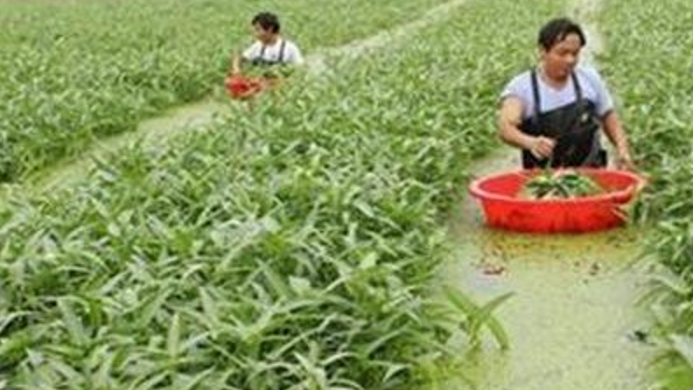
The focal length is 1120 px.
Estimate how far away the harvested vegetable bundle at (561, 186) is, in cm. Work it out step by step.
Edge pixels: (523, 186), (600, 186)
Physical span ≈ 32.9 cm
Span in the image = 600 - 523 = 77 px
Depth = focal length × physical span / span in the image = 1120 × 32.9 / 77 = 478.5 cm
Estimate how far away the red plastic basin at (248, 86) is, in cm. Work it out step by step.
Edge pixels: (224, 84), (277, 84)
Physical span ≈ 36.7 cm
Span in the image = 277 - 224 = 53 px
Depth = focal length × physical span / span in the image = 1120 × 36.7 / 53 = 775.5 cm
